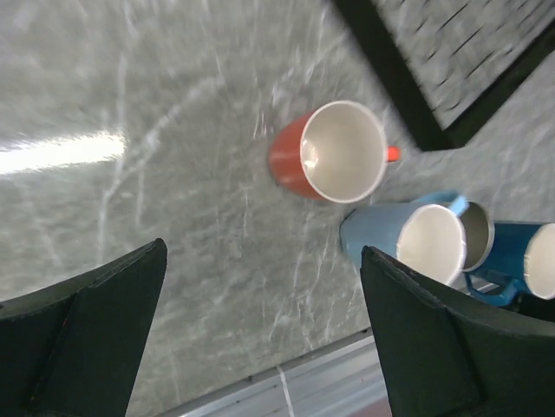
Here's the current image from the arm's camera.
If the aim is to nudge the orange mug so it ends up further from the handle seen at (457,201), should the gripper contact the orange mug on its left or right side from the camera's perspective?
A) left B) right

B)

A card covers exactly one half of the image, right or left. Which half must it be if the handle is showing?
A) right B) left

B)

